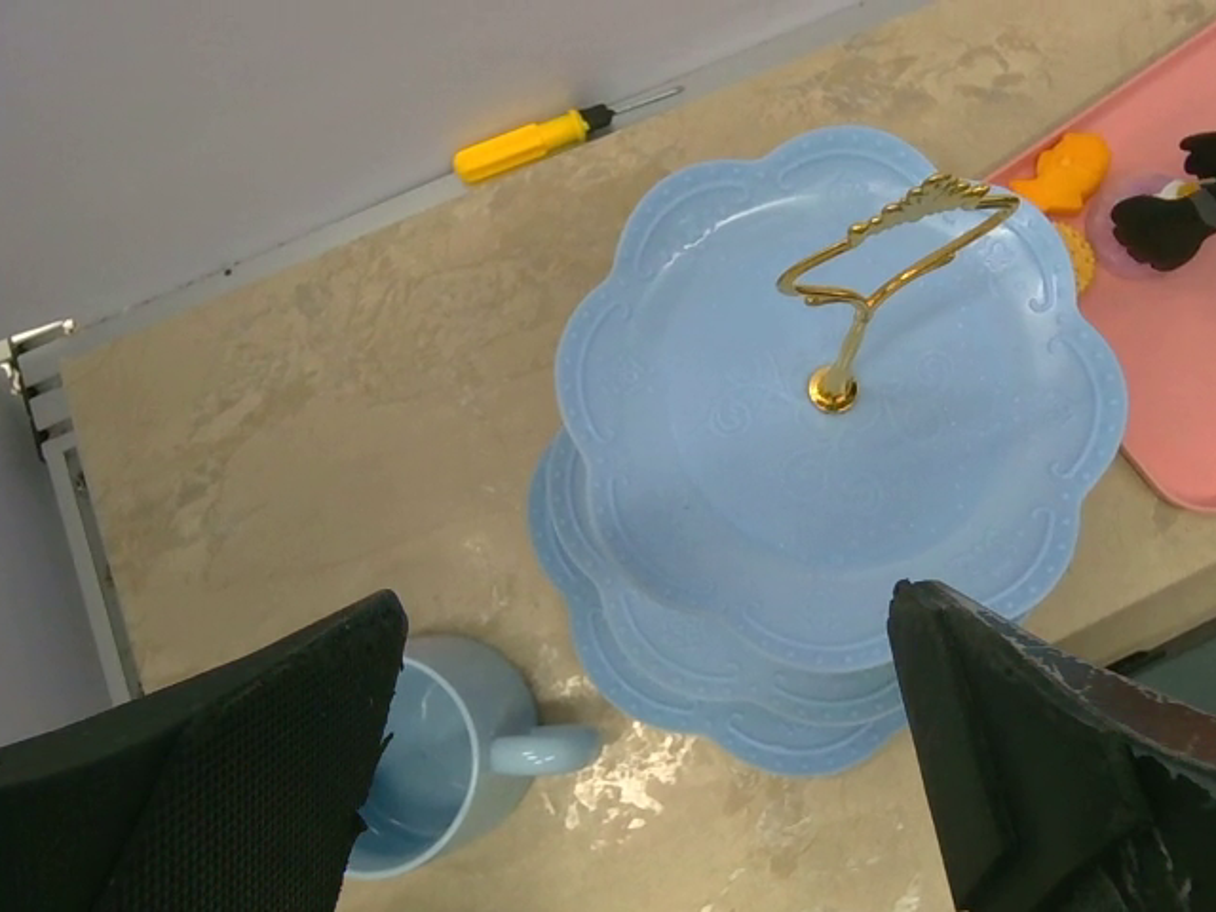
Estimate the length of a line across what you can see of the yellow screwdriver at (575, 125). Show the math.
True size ≈ 14.7 cm
Edge pixels: (457, 170), (681, 86)
Apparent size = √((681 − 457)² + (170 − 86)²) = 239 px
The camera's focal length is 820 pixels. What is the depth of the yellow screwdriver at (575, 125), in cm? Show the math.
Depth = focal length × true size ÷ apparent size = 820 × 14.7 ÷ 239 = 50.4 cm
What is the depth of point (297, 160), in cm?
44.9
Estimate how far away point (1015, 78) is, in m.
0.48
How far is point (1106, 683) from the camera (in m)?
0.10
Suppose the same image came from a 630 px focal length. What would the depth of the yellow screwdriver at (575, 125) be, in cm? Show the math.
Depth = focal length × true size ÷ apparent size = 630 × 14.7 ÷ 239 = 38.7 cm
